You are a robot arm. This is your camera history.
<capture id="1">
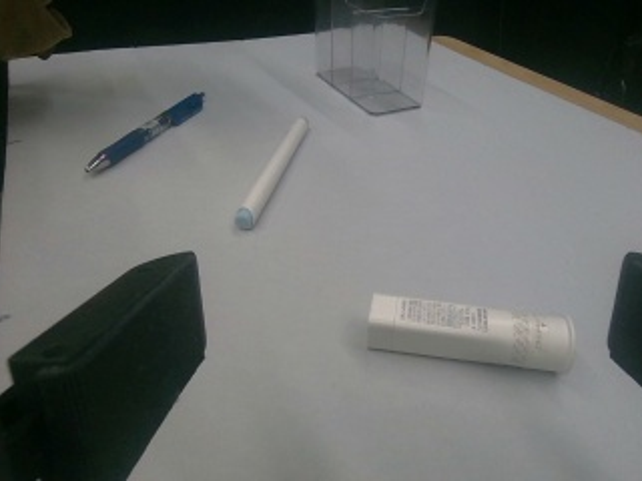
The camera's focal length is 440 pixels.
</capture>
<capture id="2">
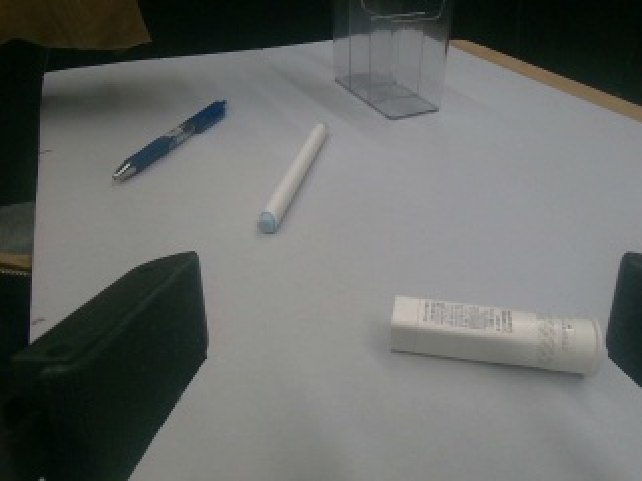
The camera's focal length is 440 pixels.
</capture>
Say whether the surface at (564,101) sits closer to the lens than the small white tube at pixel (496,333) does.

No

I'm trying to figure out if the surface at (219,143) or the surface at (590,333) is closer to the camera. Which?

The surface at (590,333)

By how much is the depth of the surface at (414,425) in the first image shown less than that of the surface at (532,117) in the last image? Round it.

0.23 metres

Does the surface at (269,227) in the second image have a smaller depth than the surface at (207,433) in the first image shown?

No

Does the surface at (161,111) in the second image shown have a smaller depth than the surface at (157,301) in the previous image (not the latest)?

No

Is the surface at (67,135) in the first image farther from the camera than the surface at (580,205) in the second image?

Yes

